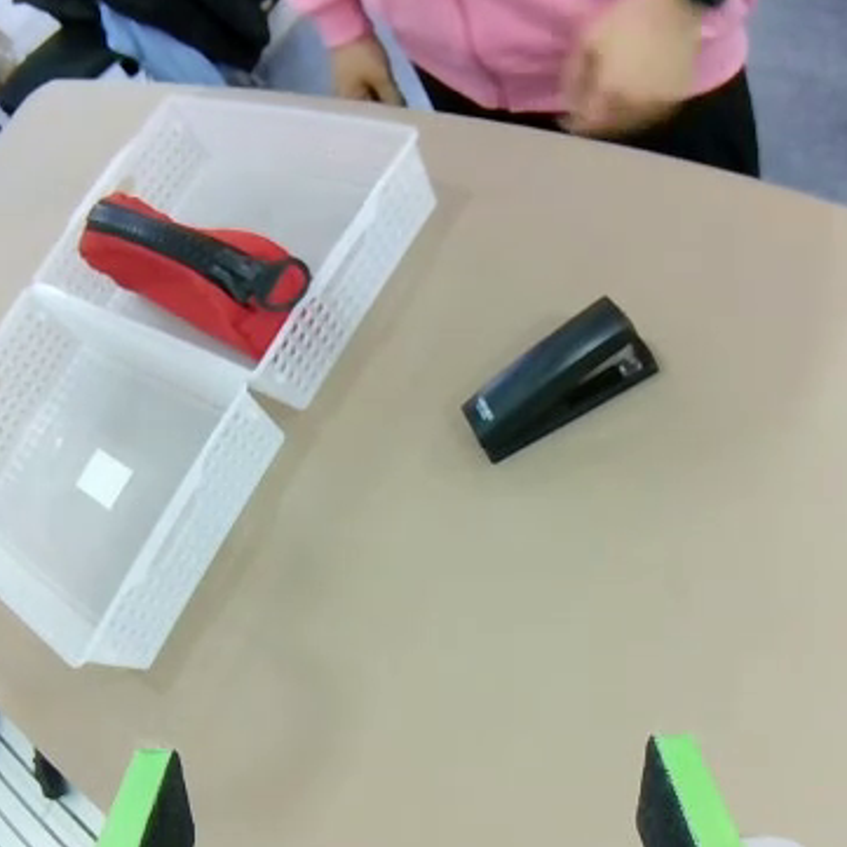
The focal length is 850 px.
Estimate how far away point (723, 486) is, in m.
0.465
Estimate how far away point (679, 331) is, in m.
0.506
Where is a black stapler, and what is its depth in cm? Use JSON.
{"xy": [597, 357], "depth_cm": 47.2}
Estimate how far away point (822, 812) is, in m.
0.387
